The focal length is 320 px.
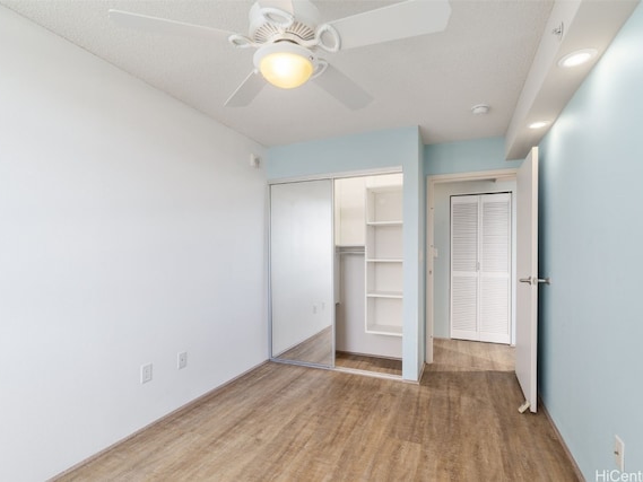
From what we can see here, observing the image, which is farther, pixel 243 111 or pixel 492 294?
pixel 492 294

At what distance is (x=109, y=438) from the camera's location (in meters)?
2.04

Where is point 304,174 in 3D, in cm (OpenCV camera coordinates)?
(-18, -72, 352)

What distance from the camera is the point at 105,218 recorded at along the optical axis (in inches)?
79.8

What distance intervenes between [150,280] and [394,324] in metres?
2.58

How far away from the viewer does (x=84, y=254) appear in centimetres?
191

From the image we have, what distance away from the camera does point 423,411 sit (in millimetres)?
2504

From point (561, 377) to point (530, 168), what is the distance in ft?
4.90

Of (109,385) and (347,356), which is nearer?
(109,385)

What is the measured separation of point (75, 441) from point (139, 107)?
2.10 m

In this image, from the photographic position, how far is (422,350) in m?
3.32

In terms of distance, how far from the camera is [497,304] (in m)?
4.22

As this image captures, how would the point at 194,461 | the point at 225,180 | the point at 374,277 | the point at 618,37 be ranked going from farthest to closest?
1. the point at 374,277
2. the point at 225,180
3. the point at 194,461
4. the point at 618,37

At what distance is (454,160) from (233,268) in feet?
8.42

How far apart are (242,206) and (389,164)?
4.94ft

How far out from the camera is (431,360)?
11.8 feet

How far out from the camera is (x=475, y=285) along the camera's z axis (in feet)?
14.1

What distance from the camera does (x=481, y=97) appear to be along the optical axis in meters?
2.42

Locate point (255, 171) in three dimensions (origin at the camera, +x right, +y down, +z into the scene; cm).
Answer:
(-70, -75, 349)

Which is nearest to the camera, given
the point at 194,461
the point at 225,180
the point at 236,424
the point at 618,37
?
the point at 618,37

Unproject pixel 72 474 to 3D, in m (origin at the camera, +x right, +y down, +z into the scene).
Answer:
(-1.38, 1.30, 1.82)

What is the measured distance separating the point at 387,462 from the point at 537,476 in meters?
0.81

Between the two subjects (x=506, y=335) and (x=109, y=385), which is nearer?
(x=109, y=385)
